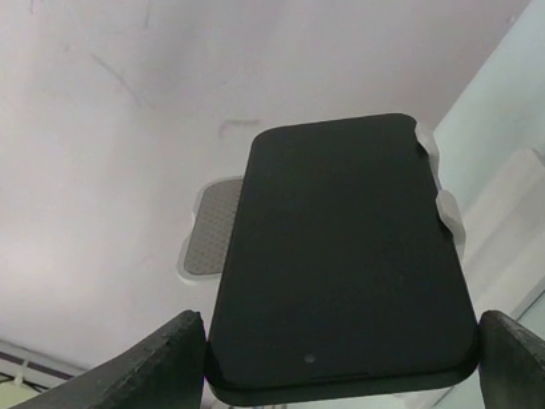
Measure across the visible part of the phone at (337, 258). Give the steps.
Real size: about 6.8 cm
Endpoints: (223, 270), (454, 247)
Size in the image = sqrt((454 - 223)^2 + (270 - 247)^2) = 232 px
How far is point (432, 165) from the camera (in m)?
0.21
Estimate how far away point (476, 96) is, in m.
0.34
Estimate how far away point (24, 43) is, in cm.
42.1
